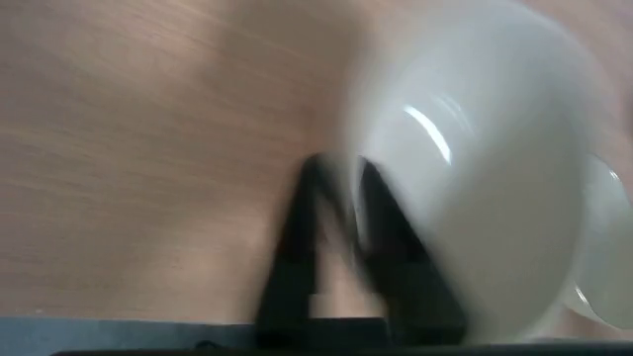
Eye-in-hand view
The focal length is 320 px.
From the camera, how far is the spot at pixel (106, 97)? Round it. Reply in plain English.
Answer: The spot at pixel (106, 97) has a depth from the camera of 15 cm.
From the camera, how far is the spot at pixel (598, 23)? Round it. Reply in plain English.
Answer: The spot at pixel (598, 23) has a depth from the camera of 36 cm.
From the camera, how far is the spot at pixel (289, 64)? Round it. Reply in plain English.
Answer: The spot at pixel (289, 64) has a depth from the camera of 19 cm.
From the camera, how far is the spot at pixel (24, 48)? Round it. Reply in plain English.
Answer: The spot at pixel (24, 48) has a depth from the camera of 14 cm.
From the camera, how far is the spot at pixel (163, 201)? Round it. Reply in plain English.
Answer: The spot at pixel (163, 201) has a depth from the camera of 16 cm.
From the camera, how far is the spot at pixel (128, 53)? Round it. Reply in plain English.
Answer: The spot at pixel (128, 53) has a depth from the camera of 16 cm.
